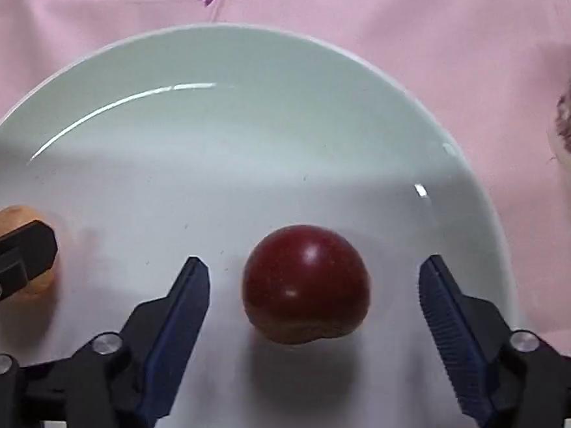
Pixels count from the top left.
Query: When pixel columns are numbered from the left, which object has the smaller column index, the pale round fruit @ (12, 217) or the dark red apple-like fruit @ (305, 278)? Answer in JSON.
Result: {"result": "the pale round fruit"}
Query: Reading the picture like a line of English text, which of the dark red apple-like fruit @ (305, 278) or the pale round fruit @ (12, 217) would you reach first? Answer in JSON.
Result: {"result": "the pale round fruit"}
